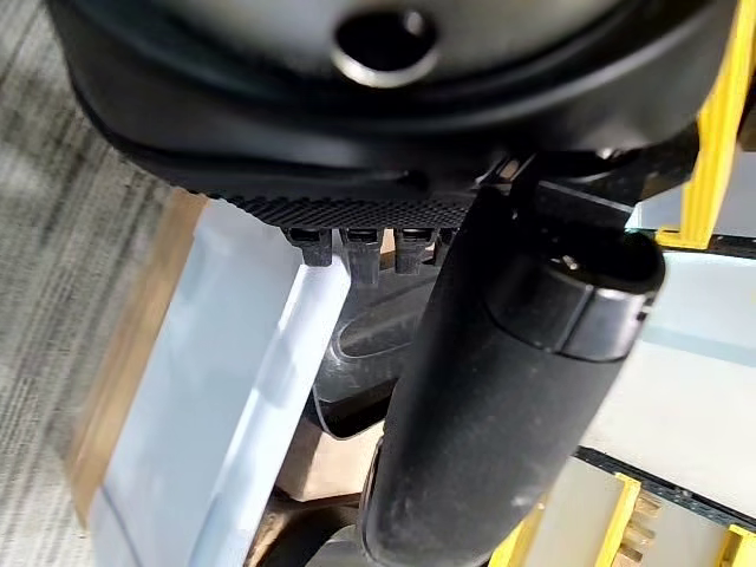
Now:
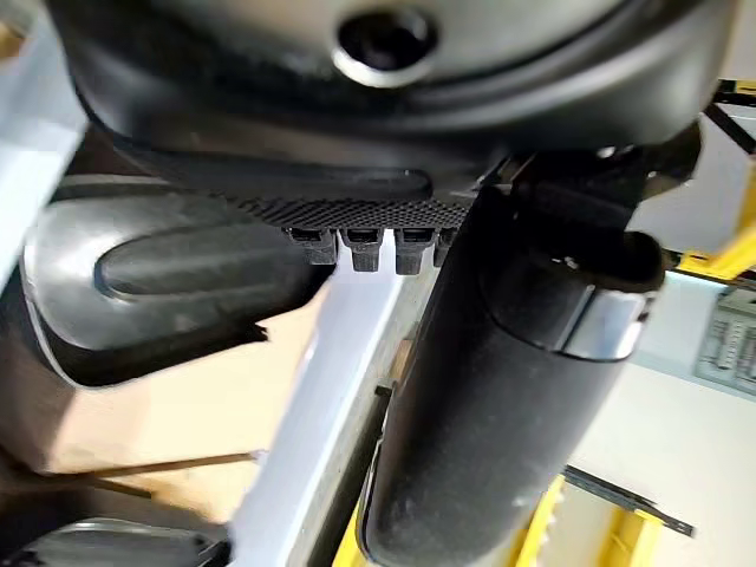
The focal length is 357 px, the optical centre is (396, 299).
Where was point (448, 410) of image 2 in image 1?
on the gripper
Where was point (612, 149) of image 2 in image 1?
on the gripper
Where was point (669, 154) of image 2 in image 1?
on the gripper
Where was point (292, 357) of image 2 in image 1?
hidden
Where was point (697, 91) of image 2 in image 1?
on the gripper
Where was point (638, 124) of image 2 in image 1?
on the gripper
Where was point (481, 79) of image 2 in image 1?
on the gripper
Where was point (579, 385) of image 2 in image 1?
on the gripper
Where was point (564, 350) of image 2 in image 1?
on the gripper
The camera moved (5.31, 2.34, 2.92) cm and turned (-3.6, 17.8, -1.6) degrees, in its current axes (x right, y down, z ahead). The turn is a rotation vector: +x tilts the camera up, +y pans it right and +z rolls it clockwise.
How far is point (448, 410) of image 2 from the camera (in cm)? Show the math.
In image 1: it moves with the camera, so can't triangulate
Depth by eye ≈ 6.9 cm
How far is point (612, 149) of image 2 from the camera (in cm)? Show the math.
In image 1: it moves with the camera, so can't triangulate
Depth by eye ≈ 5.4 cm
